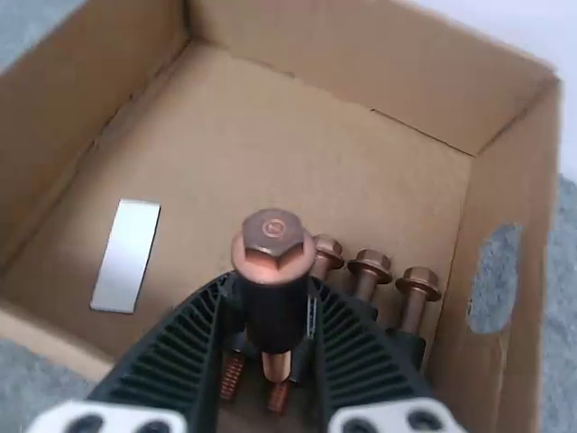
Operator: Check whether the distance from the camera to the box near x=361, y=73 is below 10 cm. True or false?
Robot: False.
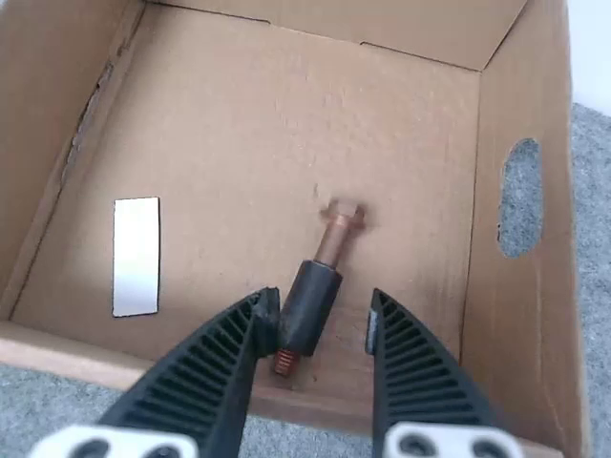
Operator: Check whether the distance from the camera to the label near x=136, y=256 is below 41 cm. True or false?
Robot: True.
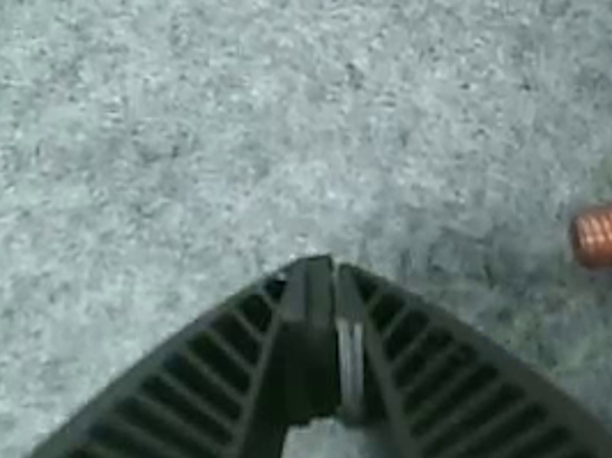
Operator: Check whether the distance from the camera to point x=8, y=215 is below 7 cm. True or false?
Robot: False.
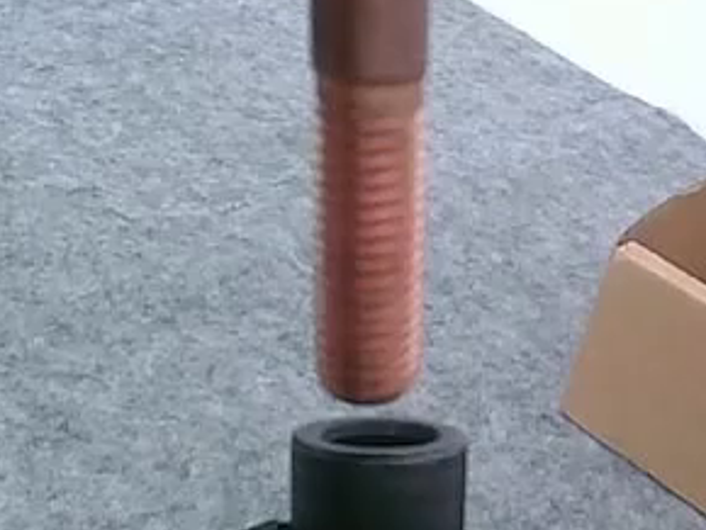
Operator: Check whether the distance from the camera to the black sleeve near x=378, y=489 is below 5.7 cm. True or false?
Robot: False.
